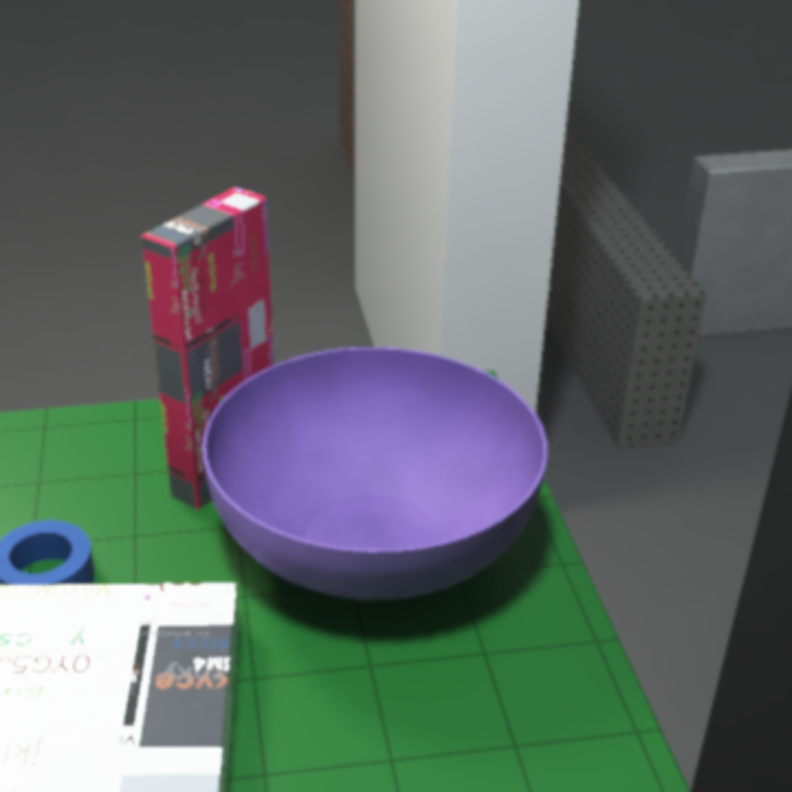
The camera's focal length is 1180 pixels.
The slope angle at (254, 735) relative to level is 0 degrees.
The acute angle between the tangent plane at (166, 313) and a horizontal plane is 90 degrees.
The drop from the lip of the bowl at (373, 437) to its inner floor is 3 inches.
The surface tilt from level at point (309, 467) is 36 degrees.
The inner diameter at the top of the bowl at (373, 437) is 7 inches.
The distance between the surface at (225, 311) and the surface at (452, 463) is 6 inches.
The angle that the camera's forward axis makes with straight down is 56 degrees.
